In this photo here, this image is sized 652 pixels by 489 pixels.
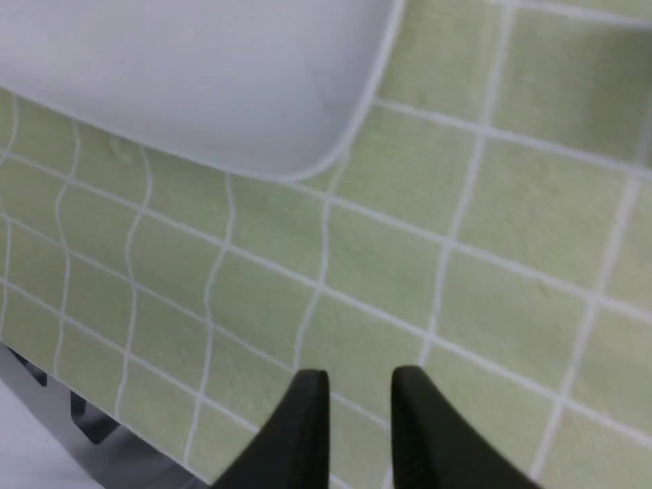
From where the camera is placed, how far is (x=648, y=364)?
7.76 inches

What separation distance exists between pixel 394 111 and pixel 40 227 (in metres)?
0.223

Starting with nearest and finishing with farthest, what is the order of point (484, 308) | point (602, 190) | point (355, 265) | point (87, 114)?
point (602, 190) → point (484, 308) → point (355, 265) → point (87, 114)

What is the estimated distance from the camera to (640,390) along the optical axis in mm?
199

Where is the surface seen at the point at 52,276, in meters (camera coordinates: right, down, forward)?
(-0.153, 0.018, 0.348)

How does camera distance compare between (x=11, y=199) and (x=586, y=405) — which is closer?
(x=586, y=405)

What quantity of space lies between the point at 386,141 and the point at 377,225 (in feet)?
0.106

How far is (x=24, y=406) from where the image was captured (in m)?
0.392

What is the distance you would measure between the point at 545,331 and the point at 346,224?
0.085m

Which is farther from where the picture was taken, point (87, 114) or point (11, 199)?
point (11, 199)

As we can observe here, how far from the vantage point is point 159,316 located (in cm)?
30.8

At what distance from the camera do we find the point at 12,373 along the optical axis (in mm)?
405

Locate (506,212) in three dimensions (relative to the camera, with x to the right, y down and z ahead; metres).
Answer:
(0.063, -0.011, 0.213)

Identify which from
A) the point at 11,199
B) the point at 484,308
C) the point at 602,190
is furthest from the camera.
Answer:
the point at 11,199

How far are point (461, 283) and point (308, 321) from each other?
71mm

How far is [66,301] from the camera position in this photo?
0.346 meters

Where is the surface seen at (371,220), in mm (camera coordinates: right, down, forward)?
(18, -9, 239)

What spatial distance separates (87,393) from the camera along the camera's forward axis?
34.9cm

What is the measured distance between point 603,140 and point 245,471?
165 millimetres

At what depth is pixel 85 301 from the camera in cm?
33.7

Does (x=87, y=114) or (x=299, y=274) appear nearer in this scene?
(x=299, y=274)

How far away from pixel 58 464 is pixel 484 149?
1.097ft

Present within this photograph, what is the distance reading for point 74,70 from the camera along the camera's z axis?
11.94 inches
